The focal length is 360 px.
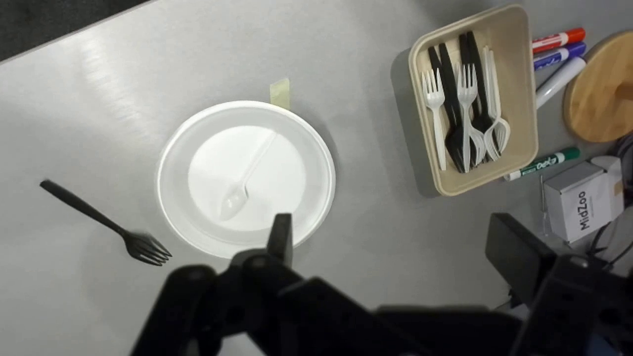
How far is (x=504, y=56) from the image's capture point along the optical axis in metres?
0.46

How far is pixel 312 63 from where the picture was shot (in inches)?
17.16

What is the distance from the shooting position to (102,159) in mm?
434

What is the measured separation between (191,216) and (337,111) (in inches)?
9.21

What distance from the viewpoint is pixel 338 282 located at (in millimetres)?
578

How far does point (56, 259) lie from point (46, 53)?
10.26 inches

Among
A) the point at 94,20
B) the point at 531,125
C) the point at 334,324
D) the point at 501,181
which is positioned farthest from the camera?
the point at 94,20

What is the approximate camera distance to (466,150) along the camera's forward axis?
495 mm

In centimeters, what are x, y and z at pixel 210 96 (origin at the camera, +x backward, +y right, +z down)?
(-42.9, -12.8, -9.8)

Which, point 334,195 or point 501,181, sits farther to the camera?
point 501,181

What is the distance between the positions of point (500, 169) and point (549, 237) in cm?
22.5

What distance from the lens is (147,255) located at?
1.583 feet

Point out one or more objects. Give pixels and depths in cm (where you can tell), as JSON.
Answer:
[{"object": "white plate", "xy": [289, 193], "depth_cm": 49.5}, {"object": "beige cutlery tray", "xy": [514, 163], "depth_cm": 50.2}, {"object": "wooden stand", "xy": [600, 94], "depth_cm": 51.6}, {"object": "clear-white plastic spoon", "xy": [236, 199]}, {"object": "white box", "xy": [578, 202], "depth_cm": 56.1}, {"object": "black fork", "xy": [138, 244], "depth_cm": 47.7}]

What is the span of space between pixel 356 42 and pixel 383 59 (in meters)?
0.04

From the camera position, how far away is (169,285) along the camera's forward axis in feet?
0.34

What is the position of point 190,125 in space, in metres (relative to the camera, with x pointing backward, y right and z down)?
(-0.420, -0.148, -0.063)

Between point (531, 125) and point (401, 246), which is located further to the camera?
point (401, 246)

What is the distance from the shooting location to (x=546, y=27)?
1.557ft
